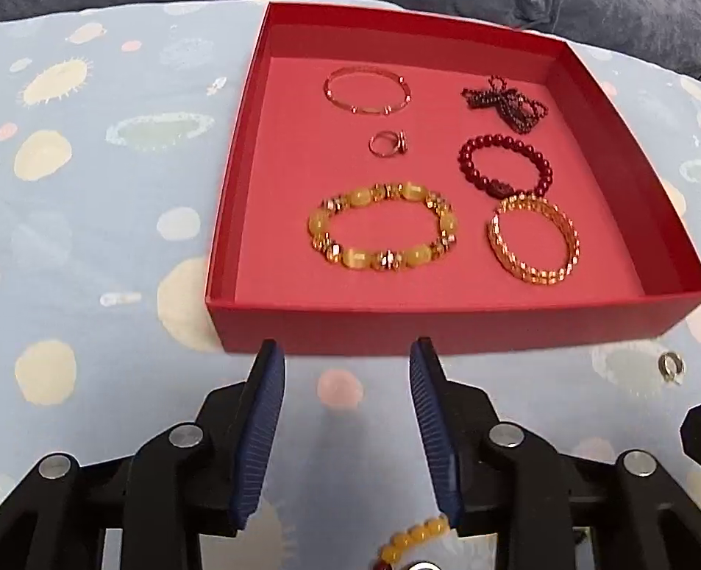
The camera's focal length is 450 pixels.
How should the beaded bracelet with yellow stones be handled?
Gently, without pulling or stretching it
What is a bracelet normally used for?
A bracelet is normally worn around the wrist as an ornament.
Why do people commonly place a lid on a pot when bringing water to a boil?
A lid traps heat and steam, so the water boils sooner.
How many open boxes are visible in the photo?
One box
From where this photo was taken, how far away is the spot at (312,6)? A rough figure will do. Use a full sentence.
The camera's distance to the spot at (312,6) comes out to 278 mm.
Who is nearer to the camera, the spot at (337,534) or the spot at (271,210)? Answer in a sentence.
The spot at (337,534) and the spot at (271,210) differ in depth, and the closer of them is the spot at (337,534).
What's the distance from my viewpoint to the red tray near (439,322)? A rough figure will do. Answer in a sentence.
From the lens, the red tray near (439,322) is about 171 mm away.
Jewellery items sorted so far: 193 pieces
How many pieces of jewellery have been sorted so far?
193 pieces
